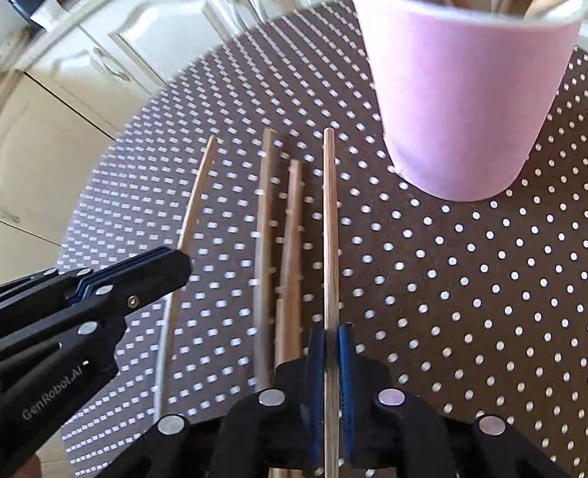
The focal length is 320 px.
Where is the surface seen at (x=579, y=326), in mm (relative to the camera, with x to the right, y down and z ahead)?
(130, 39, 101)

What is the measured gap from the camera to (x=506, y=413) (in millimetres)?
104

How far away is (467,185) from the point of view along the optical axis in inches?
4.98

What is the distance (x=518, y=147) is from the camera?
3.97 inches

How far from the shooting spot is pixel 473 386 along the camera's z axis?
114 mm

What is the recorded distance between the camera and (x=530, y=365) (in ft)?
0.349

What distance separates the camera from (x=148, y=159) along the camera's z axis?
0.232 m

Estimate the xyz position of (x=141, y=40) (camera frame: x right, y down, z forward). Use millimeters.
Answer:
(-316, -395, 510)

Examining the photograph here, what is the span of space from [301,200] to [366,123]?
0.057 m

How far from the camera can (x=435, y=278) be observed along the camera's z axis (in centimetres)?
13.5

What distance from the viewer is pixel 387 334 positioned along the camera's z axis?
0.136 metres

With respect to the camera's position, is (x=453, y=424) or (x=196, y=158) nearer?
(x=453, y=424)

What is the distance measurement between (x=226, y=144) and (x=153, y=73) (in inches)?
23.34

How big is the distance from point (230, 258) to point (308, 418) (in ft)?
0.387

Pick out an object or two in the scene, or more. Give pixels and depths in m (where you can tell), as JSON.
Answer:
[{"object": "cup", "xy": [461, 87]}, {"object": "tabletop", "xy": [539, 297], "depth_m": 0.114}]

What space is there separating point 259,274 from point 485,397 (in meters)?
0.125

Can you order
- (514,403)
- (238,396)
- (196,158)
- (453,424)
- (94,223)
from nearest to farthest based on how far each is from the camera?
(453,424) → (514,403) → (238,396) → (196,158) → (94,223)
